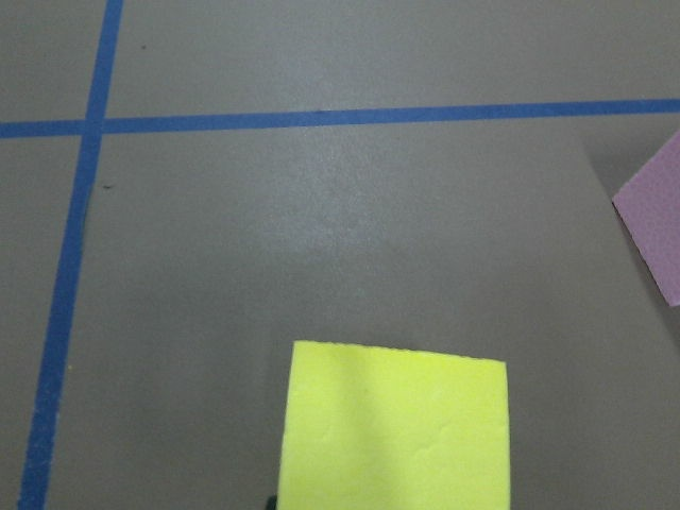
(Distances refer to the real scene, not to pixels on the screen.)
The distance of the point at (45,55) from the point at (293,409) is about 25.6 centimeters.
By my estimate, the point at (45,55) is 27.3 centimeters from the camera.
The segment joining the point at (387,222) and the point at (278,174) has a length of 6.0 centimeters.
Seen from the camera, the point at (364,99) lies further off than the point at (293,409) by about 13.7 centimeters.
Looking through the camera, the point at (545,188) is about 25.3 centimeters away.
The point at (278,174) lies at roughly 24.7 centimeters from the camera.
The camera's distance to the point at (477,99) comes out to 27.7 centimeters.
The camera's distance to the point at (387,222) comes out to 23.9 centimeters.
